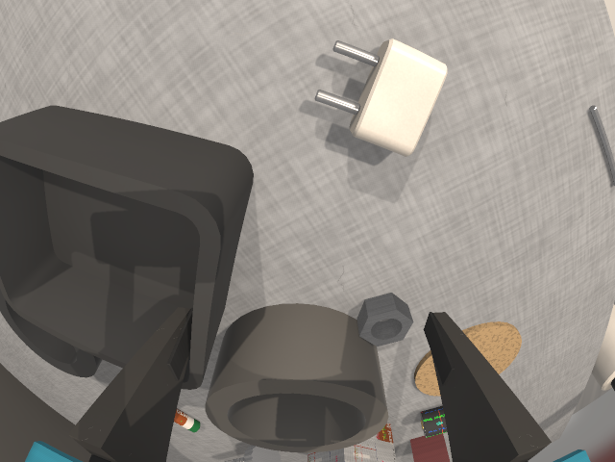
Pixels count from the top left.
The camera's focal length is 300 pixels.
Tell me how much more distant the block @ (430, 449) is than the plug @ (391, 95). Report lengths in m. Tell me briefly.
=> 0.155m.
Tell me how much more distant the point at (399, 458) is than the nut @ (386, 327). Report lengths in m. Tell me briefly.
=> 0.142m.
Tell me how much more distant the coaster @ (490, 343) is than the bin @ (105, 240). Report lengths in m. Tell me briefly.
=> 0.034m.
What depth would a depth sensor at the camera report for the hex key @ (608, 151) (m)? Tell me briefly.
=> Roughly 0.103m.
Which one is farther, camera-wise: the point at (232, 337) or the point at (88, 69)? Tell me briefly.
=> The point at (232, 337) is further away.
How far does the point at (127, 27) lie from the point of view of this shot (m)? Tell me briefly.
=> Its depth is about 0.091m.
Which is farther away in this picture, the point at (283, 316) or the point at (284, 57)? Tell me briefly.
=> The point at (283, 316) sits farther back.
